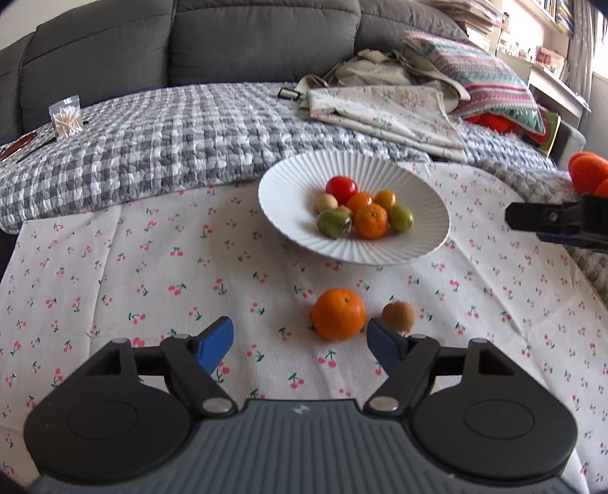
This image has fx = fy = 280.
i need the depth for the point at (286,89)
Answer: About 56.6 cm.
Camera-wise, the point at (426,270) or the point at (413,131), which is closer?
Answer: The point at (426,270).
Checking: how far is the point at (241,200) from the point at (413,131)?
Answer: About 35.6 cm.
